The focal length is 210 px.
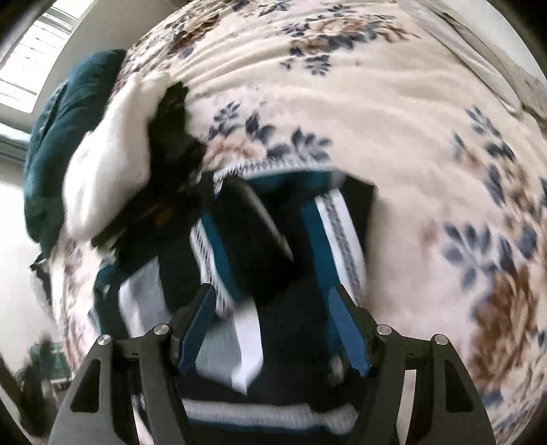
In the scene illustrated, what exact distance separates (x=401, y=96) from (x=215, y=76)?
0.909 feet

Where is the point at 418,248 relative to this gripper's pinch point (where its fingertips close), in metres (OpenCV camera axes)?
(0.115, -0.021, 0.014)

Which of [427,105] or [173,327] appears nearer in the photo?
[173,327]

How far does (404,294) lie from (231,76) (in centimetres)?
34.8

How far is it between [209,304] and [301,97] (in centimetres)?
22.4

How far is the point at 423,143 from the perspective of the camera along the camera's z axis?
0.497 feet

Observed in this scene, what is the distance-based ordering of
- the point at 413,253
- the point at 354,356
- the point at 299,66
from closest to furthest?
the point at 354,356 → the point at 413,253 → the point at 299,66

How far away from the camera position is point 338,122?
7.25 inches

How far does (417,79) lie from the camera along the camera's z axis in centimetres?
15.7

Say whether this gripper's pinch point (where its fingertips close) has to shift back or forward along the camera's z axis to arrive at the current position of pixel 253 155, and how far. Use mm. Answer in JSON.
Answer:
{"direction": "forward", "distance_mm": 83}

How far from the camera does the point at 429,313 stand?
129mm

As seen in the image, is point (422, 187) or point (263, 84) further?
point (263, 84)

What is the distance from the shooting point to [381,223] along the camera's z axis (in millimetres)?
158

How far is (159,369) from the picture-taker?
0.049 metres

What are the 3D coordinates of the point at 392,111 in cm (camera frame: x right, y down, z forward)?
(11.9, -12.2, 16.5)

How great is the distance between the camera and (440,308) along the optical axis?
126 mm

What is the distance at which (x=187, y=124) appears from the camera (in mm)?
264

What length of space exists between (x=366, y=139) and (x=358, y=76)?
0.309 ft

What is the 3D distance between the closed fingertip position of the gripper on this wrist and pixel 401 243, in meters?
0.106

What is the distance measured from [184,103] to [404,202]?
344 mm

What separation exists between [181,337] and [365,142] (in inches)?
7.96

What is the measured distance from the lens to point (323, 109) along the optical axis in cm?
19.2

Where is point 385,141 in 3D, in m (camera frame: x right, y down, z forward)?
(0.102, -0.084, 0.166)

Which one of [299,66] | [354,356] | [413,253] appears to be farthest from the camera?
[299,66]

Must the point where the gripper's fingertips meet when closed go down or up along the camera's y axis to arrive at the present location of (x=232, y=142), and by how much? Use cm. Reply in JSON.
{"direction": "up", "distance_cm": 13.9}

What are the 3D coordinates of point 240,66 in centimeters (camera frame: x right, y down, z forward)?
(-5.5, -25.1, 24.6)

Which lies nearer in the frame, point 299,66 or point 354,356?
point 354,356
